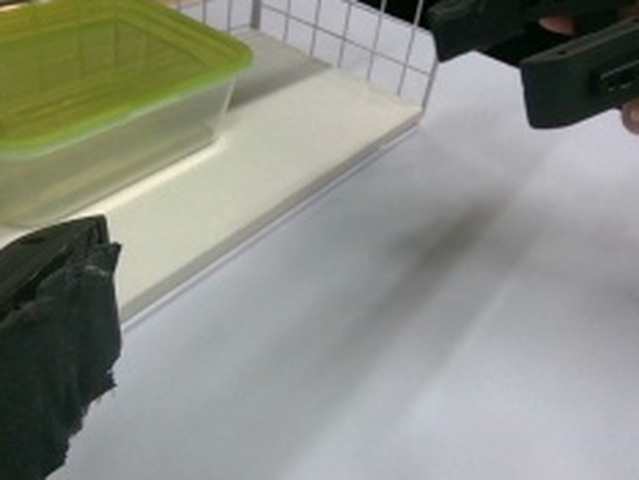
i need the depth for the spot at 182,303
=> ~25.8cm
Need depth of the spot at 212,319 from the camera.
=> ~25.3cm
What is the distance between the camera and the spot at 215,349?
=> ~24.2cm
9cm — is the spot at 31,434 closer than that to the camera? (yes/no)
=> Yes
